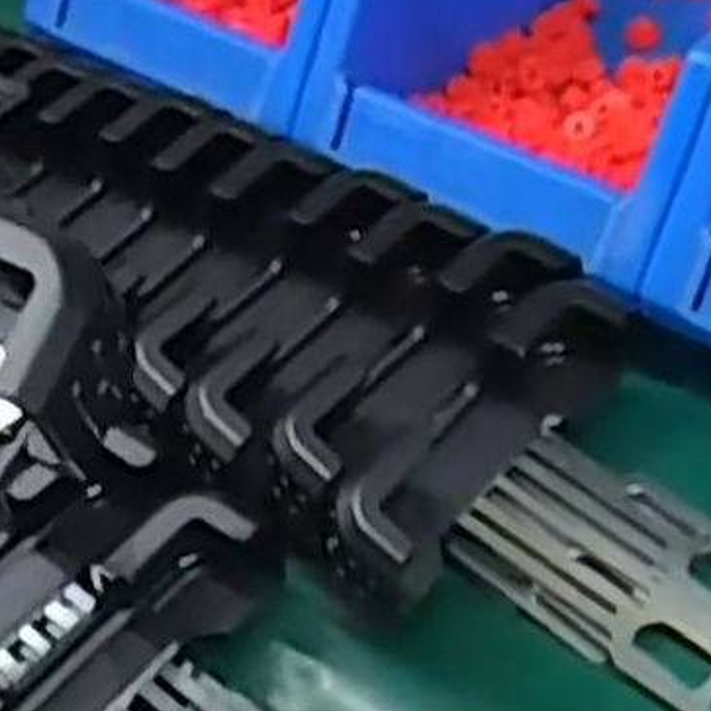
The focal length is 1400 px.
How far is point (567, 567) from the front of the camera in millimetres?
332

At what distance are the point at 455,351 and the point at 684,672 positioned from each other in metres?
0.101

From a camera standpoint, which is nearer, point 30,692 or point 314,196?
point 30,692

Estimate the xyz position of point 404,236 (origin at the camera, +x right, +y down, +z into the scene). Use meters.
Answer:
(0.013, -0.032, 0.370)

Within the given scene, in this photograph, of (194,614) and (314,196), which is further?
(314,196)

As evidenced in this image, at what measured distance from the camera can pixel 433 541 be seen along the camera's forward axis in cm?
33.2

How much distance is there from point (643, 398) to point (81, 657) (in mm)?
153

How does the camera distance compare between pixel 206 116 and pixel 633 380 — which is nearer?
pixel 633 380

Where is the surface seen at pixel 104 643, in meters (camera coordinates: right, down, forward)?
(-0.057, 0.066, 0.327)

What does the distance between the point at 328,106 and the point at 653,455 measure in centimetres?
14.1

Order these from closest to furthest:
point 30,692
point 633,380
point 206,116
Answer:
point 30,692, point 633,380, point 206,116

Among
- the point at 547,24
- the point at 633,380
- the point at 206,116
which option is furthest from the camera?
the point at 547,24

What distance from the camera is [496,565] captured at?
0.338m

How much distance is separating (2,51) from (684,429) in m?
0.247

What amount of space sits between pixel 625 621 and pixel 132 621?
114mm

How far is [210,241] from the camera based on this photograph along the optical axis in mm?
400

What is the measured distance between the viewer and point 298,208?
0.373 meters

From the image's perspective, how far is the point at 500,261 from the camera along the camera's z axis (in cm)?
35.2

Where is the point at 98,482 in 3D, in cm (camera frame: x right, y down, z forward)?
(-6.1, 3.1, 34.4)

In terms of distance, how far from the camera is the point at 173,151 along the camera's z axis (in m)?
0.401

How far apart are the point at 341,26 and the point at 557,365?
0.393 ft

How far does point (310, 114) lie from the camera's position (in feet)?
1.351

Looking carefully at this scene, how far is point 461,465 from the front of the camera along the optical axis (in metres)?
0.345
